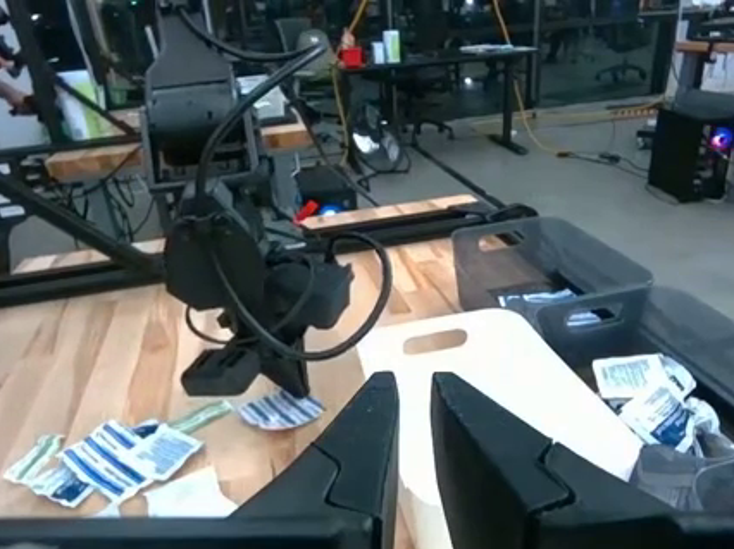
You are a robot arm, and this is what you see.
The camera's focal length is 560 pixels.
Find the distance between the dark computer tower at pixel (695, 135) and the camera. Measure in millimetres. 2929 mm.
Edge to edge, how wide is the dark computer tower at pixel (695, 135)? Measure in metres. 0.402 m.
